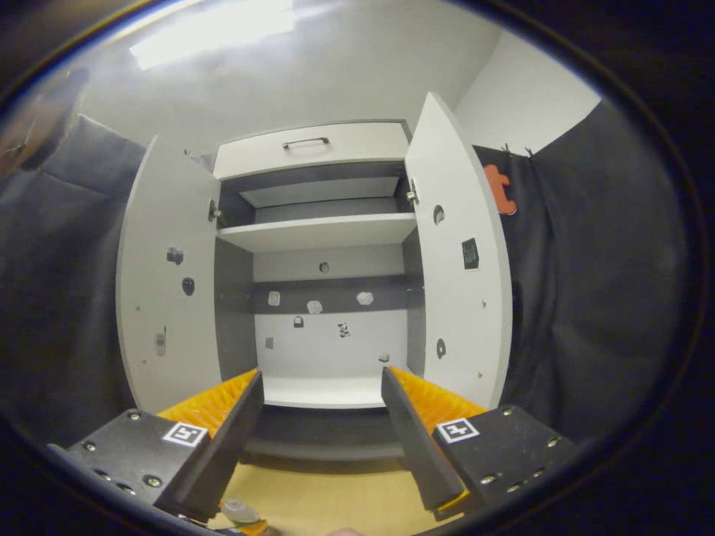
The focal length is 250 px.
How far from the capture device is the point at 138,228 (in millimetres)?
222

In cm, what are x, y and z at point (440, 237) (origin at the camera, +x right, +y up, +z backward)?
(14.1, 5.8, -38.1)

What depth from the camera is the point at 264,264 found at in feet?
2.52

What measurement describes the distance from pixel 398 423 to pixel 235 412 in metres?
0.09

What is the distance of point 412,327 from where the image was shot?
69.1cm

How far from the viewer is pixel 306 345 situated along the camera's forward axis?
0.74 m

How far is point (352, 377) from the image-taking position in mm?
695

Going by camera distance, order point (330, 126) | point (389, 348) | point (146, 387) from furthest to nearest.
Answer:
point (389, 348)
point (330, 126)
point (146, 387)

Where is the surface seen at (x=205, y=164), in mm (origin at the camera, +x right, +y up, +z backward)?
(-671, 553, -834)

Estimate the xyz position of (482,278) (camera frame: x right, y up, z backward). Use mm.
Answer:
(149, -13, -255)

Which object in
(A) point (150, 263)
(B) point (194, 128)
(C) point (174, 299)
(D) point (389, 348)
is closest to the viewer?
(A) point (150, 263)

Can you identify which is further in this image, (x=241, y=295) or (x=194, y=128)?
(x=194, y=128)

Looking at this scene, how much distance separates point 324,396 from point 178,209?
0.59 meters

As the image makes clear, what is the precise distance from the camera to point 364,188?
2.230ft

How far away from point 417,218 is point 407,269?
259mm

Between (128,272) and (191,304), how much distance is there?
169mm

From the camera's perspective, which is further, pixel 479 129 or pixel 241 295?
pixel 479 129

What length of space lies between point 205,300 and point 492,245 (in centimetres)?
50.3

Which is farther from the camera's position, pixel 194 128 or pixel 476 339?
pixel 194 128

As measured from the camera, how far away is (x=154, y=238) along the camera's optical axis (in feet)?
0.85

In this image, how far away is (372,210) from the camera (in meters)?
0.77

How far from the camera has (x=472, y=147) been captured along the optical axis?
0.25m

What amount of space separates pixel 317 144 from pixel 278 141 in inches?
4.20
